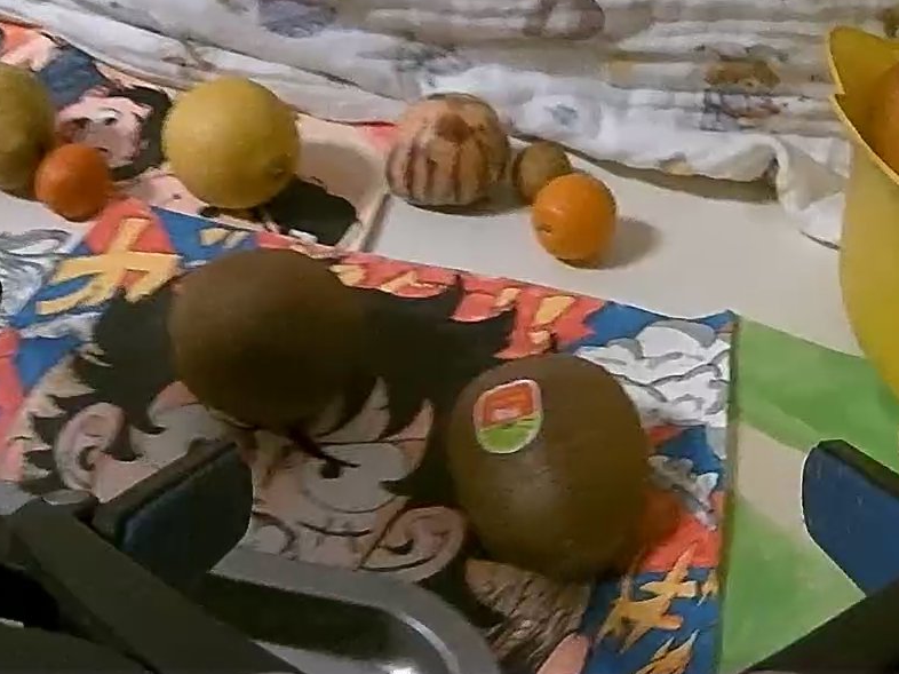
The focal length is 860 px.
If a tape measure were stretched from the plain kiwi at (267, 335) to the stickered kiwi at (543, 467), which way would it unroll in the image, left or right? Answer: right
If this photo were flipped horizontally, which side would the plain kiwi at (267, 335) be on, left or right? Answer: right
